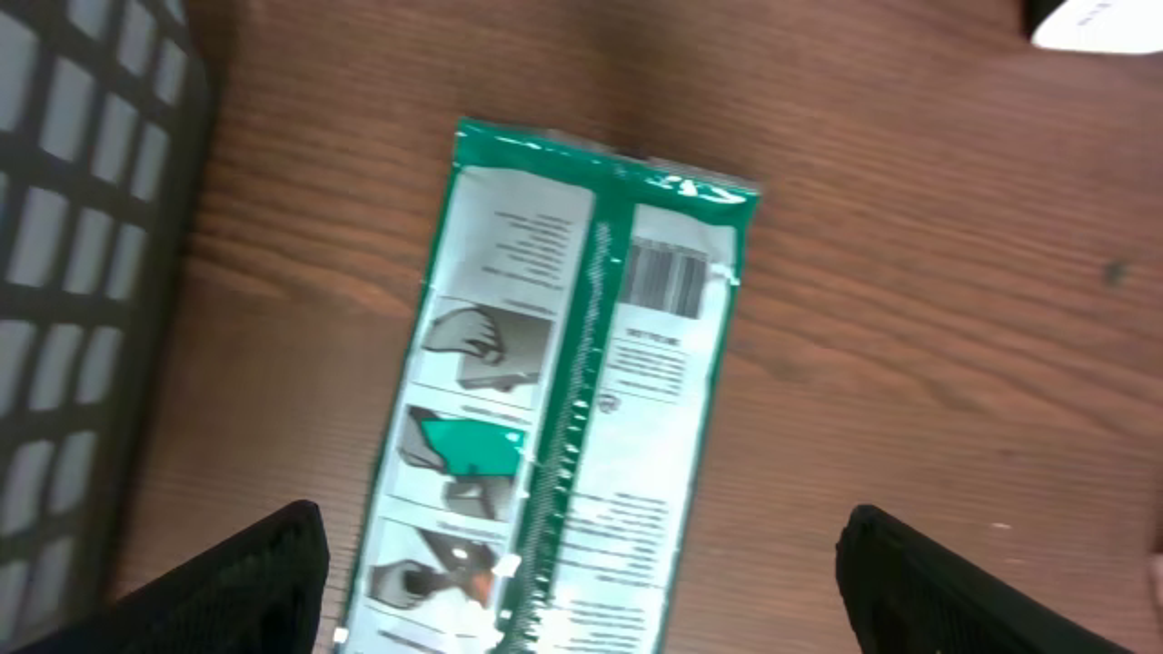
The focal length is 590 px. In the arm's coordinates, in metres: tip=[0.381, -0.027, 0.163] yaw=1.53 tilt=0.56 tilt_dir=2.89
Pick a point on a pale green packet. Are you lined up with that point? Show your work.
Pale green packet: at (538, 464)
Going straight down, the gripper lands at: (534, 441)
Error right in the picture ≈ 0.002 m
Error up in the picture ≈ -0.009 m
Picture right, in the arm's axes = (cos(yaw), sin(yaw)) = (cos(1.53), sin(1.53)) = (0.041, 0.999)
Picture up, in the arm's axes = (-sin(yaw), cos(yaw)) = (-0.999, 0.041)
Move = error right × picture right + error up × picture up = 0.002 × (0.041, 0.999) + (-0.009) × (-0.999, 0.041) = (0.009, 0.002) m
Target = tip + move = (0.381, -0.027) + (0.009, 0.002) = (0.390, -0.025) m
Distance to move = √(0.009² + 0.002²) = 0.009 m
Lined up (within 0.02 m)? 0.009 < 0.02, so yes
